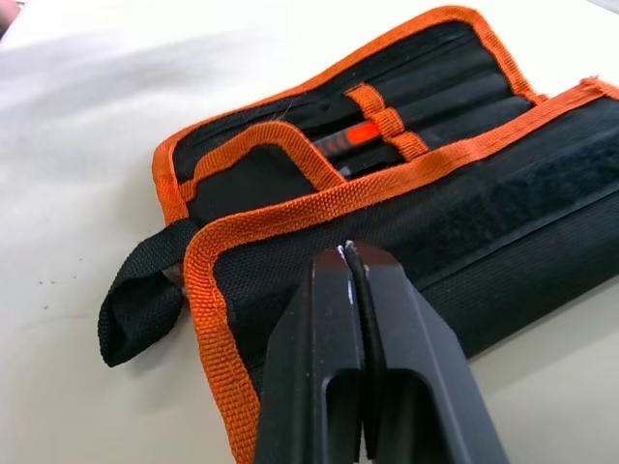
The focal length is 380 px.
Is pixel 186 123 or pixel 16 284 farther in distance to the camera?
pixel 186 123

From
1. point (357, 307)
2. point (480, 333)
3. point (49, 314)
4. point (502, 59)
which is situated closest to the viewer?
point (357, 307)

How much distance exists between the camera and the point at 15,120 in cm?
24.0

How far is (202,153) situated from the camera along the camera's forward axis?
6.73 inches

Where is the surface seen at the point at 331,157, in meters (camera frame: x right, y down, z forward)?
(0.009, -0.030, 0.153)

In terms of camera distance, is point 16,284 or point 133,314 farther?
point 16,284

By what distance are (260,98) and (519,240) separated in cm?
15.4

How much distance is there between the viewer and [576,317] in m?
0.110

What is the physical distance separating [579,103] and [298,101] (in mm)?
117

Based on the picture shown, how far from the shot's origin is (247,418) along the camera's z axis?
0.333ft

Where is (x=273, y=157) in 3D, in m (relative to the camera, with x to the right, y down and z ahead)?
(-0.015, -0.030, 0.157)

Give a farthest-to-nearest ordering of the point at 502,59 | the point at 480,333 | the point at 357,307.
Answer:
1. the point at 502,59
2. the point at 480,333
3. the point at 357,307

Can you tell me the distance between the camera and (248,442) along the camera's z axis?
0.100m

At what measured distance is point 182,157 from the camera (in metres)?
0.172

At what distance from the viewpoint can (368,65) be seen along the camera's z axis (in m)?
0.186

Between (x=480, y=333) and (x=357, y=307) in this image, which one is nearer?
(x=357, y=307)

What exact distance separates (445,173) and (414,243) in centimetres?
3.1

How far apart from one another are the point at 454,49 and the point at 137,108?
0.596 feet

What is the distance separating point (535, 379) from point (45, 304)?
0.167m

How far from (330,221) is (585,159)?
3.56 inches

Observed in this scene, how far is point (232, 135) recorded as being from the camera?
0.562 feet

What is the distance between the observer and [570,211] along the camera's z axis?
0.119m

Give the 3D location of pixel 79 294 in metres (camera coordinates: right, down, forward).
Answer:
(-0.088, 0.024, 0.144)
